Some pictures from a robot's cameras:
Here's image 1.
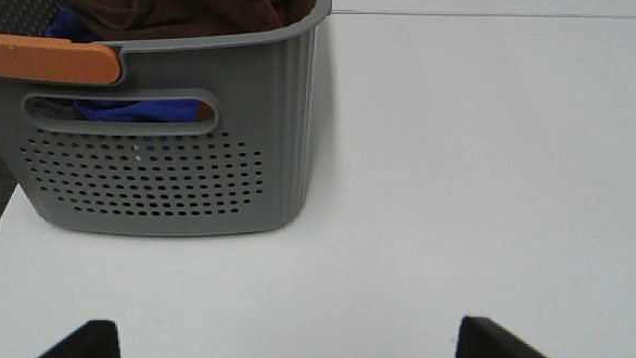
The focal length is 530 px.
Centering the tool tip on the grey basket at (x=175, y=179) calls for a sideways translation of 77 mm left.
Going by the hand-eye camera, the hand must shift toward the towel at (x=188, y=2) up.
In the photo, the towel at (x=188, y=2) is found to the left of the gripper.
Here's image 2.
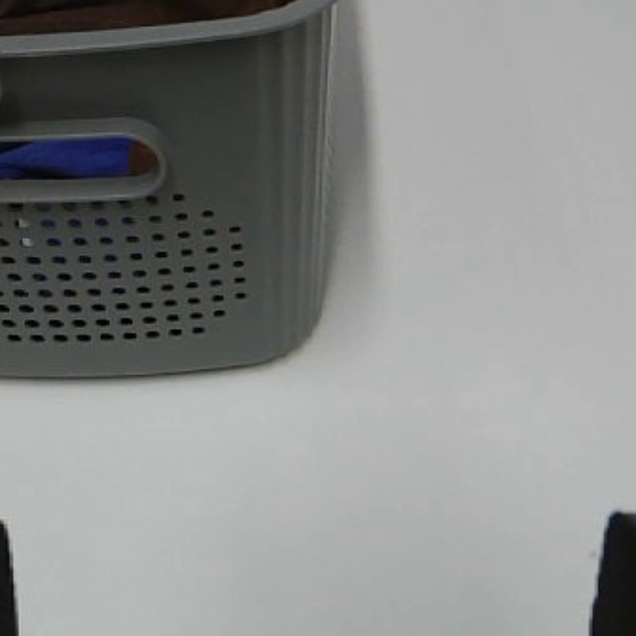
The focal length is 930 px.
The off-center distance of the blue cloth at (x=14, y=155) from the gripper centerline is 129 mm left.
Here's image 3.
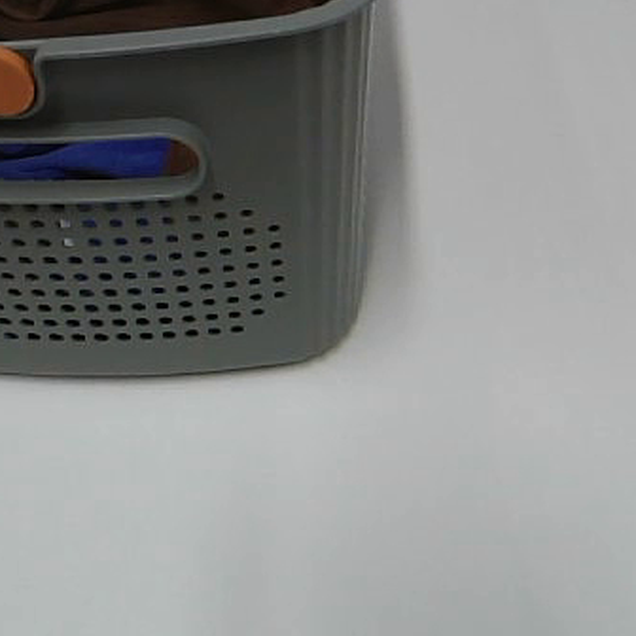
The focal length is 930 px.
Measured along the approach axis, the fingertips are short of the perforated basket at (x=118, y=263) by 271 mm.
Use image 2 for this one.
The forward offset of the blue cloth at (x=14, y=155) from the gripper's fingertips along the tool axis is 337 mm.
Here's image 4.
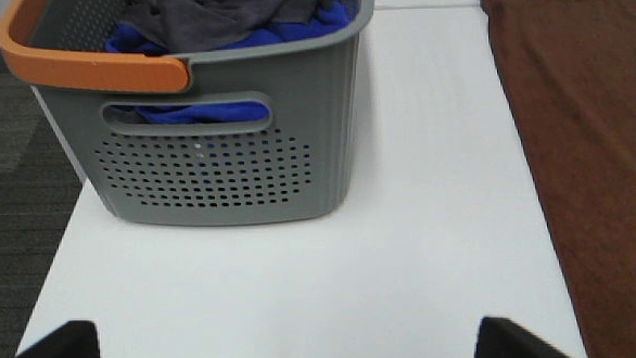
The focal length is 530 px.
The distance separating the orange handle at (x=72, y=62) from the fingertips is 294 mm.
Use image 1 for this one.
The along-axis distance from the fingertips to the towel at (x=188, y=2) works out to 433 mm.
